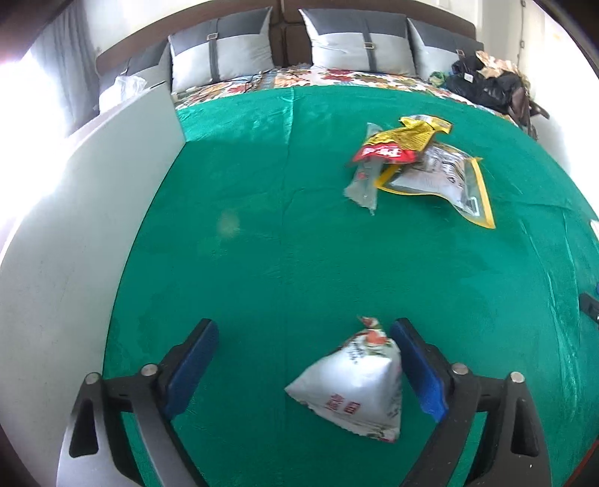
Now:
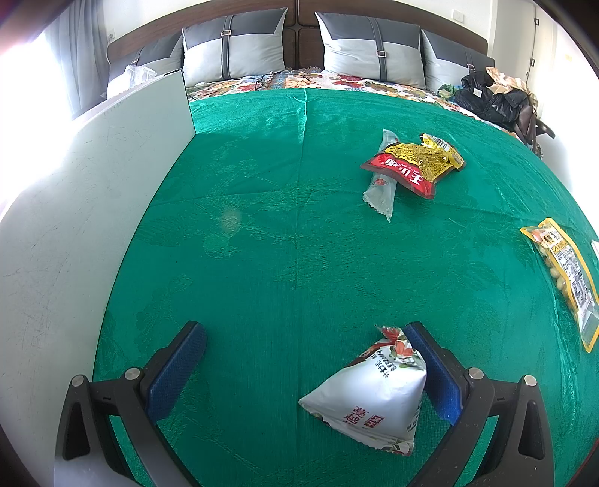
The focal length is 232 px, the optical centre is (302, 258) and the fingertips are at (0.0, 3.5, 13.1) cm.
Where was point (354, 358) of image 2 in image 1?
[335, 348]
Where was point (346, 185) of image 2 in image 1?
[329, 182]
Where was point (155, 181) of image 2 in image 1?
[149, 193]
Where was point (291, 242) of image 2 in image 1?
[277, 241]
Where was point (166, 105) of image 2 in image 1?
[153, 118]
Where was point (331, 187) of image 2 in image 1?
[315, 185]
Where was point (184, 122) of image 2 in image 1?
[172, 133]
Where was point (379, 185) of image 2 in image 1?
[362, 179]
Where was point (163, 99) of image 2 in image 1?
[150, 113]
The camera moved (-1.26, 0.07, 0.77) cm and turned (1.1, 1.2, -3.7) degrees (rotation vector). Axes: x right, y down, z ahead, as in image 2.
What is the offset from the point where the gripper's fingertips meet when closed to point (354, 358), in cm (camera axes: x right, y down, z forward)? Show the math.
In image 1: (335, 348)
Lens distortion: too large to triangulate
Depth ≈ 10.4 cm
Right of the camera ≈ 2.6 cm
Down from the camera ≈ 4.9 cm
From the fingertips = (right, down, depth) − fingertips = (2.6, 4.9, 10.4) − (0.0, 3.5, 13.1) = (2.6, 1.4, -2.7) cm
Between the fingers? maybe
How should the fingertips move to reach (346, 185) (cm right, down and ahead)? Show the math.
In image 1: (329, 182)
Lens distortion: small
Without the rotation = (329, 182) rotated by (-1.1, -1.2, 3.7) degrees = (329, 189)
Shift in x = 329 − 346 = -17 px
Pixels from centre = 329 − 302 = 27 px
Depth = (focal length × move right − pixels from centre × move ahead) ÷ shift = (232 × (-1.26) − 27 × 0.77) ÷ (-17) = (-292.32 − 20.79) ÷ (-17) = -313.11 ÷ (-17) = 18.4 cm
Right of the camera ≈ 3.7 cm
Down from the camera ≈ -6.0 cm
From the fingertips = (right, down, depth) − fingertips = (3.7, -6.0, 18.4) − (0.0, 3.5, 13.1) = (3.7, -9.5, 5.3) cm
Between the fingers? no
